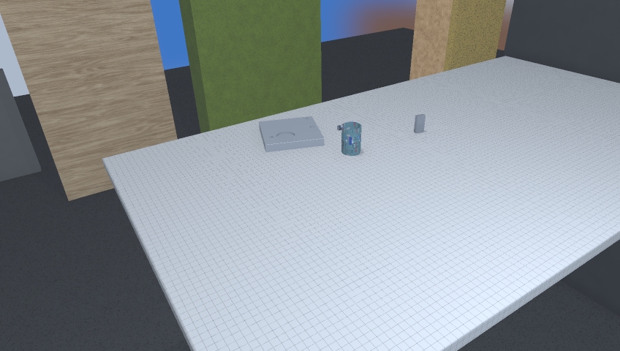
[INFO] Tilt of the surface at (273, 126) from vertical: 90°
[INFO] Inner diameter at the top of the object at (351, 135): 5 cm
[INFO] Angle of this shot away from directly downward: 60°
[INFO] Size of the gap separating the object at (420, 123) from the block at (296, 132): 27 cm
